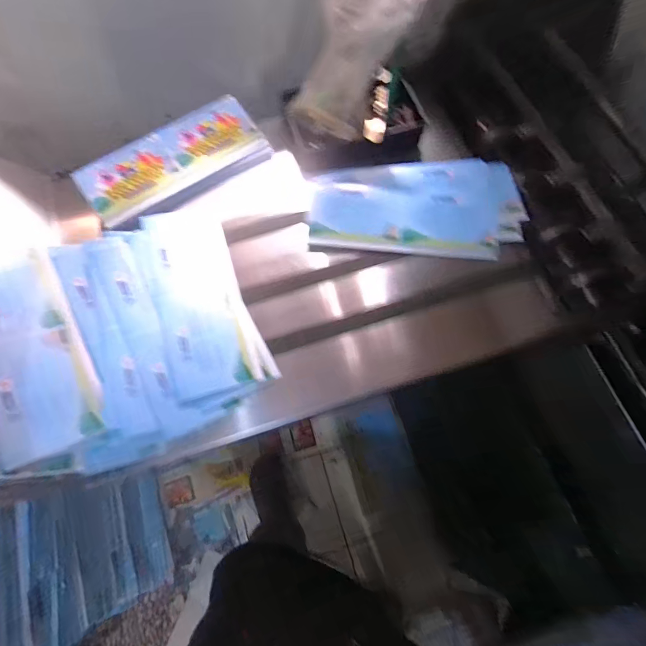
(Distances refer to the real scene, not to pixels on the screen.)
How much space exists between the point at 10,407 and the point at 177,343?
198mm

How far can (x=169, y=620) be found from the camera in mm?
1165

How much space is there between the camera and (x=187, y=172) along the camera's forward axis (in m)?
0.653

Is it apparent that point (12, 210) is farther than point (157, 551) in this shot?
No

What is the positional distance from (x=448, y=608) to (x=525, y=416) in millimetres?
681

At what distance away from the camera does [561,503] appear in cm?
85.4

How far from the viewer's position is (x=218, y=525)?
125.4 centimetres

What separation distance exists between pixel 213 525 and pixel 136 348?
95.4 centimetres

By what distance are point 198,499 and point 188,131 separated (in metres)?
1.097

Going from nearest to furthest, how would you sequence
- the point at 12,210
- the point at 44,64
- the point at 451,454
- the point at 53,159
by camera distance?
the point at 12,210, the point at 44,64, the point at 53,159, the point at 451,454

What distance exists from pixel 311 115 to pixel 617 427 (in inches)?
30.47

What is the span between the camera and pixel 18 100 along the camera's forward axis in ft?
2.406

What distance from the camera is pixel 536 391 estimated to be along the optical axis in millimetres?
852

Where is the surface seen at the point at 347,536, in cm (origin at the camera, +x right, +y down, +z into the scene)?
(7.9, 69.7, 126.7)

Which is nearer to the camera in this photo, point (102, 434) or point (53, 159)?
point (102, 434)

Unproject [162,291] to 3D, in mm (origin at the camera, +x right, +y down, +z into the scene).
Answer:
(-236, -46, 570)

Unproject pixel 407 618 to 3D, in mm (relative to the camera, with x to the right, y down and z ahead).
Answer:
(256, 900, 1181)

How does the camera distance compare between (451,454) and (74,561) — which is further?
(451,454)

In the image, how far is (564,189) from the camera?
1.987 feet

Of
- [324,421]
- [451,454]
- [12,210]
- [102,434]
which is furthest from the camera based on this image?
[324,421]

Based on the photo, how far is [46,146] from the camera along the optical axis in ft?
2.653

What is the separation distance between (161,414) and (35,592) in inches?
17.61

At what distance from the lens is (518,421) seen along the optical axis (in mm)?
903
